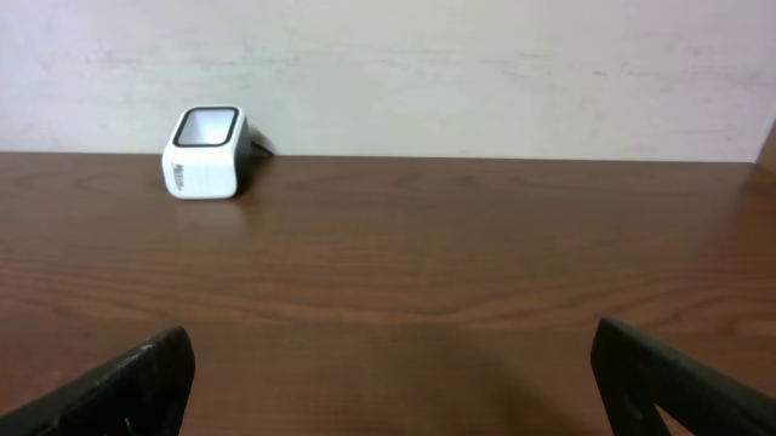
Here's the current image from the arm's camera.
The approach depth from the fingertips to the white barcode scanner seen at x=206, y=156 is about 15.0 inches.
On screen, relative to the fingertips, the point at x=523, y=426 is lower.
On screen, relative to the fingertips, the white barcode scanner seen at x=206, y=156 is higher.
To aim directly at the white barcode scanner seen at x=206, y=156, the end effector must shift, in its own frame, down.
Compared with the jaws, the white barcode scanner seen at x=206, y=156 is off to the left.
